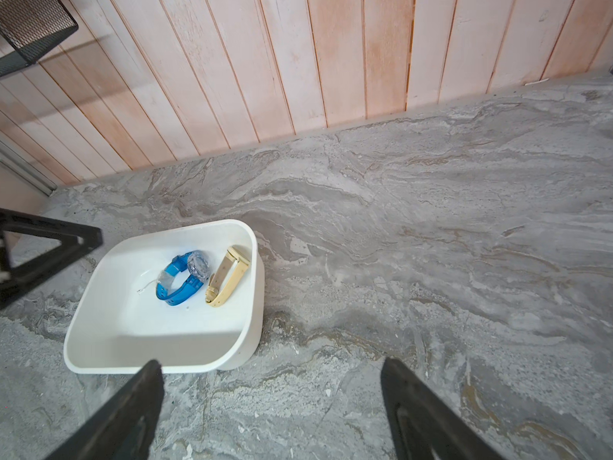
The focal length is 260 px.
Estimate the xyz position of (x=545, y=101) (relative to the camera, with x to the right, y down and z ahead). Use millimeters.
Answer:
(328, -167, 405)

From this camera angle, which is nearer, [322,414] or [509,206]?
[322,414]

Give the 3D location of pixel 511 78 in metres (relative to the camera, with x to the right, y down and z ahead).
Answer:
(0.296, -0.207, 0.420)

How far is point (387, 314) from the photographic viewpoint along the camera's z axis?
0.968 ft

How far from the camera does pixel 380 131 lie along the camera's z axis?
449mm

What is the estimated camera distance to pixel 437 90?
437mm

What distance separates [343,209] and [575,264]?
0.23 meters

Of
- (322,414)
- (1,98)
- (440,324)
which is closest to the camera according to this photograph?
(322,414)

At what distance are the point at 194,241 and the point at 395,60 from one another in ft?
1.28

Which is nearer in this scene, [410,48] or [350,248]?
[350,248]

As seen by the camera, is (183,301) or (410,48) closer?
(183,301)

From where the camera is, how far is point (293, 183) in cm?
43.1

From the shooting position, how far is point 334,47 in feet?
1.31

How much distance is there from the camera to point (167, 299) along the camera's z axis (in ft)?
1.09

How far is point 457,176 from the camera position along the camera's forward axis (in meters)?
0.37

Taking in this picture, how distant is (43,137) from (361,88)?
71.4 centimetres

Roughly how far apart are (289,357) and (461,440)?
24.8cm

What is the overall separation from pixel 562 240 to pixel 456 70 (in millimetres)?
261

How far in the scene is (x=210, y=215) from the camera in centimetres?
43.7

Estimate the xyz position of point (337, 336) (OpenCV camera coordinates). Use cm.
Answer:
(3.1, 10.8, 29.2)

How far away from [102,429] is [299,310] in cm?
26.2

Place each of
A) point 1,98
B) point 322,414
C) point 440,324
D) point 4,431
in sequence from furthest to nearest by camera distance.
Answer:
point 1,98 > point 4,431 > point 440,324 > point 322,414

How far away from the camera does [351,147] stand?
1.456ft
